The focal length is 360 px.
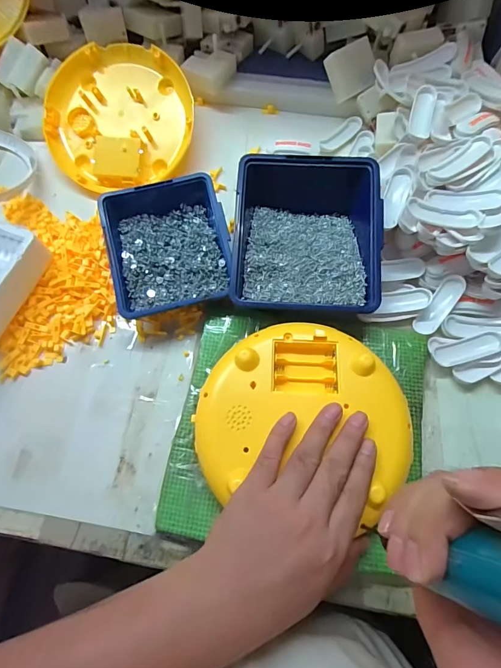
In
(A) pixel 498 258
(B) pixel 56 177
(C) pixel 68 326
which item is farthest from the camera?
(B) pixel 56 177

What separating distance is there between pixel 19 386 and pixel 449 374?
1.449 ft

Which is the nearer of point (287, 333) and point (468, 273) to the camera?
point (287, 333)

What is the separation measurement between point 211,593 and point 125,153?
46.4 cm

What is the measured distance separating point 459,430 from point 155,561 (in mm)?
305

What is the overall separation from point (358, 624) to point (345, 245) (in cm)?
34.9

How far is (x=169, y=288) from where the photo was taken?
371 mm

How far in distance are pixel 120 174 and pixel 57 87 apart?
0.135 m

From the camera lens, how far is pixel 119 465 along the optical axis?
33.6 centimetres

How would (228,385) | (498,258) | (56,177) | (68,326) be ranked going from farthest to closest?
(56,177), (68,326), (498,258), (228,385)

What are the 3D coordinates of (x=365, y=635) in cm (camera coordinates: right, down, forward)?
(9.5, 24.8, 29.4)

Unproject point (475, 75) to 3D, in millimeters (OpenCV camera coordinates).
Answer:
(262, -300, 414)

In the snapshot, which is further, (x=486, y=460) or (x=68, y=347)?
(x=68, y=347)

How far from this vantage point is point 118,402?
0.359 meters

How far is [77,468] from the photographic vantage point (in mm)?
337

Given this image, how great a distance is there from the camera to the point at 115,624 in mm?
220

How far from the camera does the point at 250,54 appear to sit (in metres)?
0.511

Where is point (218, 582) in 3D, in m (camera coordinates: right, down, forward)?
(-0.020, 0.160, 0.231)

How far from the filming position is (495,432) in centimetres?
34.6

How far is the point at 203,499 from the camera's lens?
31.4 centimetres

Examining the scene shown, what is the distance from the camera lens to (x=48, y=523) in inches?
12.78

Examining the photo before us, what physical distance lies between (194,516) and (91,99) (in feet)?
1.671

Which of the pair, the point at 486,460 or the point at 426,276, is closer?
the point at 486,460
